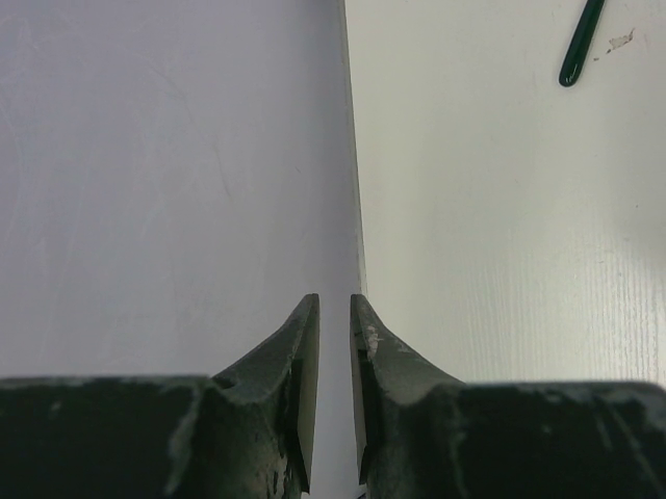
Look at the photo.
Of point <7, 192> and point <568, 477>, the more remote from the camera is point <7, 192>.
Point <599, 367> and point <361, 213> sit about 0.278 metres from each other.
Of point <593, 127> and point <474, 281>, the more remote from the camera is point <474, 281>.
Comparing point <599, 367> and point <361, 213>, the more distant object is point <361, 213>.
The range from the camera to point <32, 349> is 0.307 metres.
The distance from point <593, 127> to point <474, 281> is 0.160 metres.
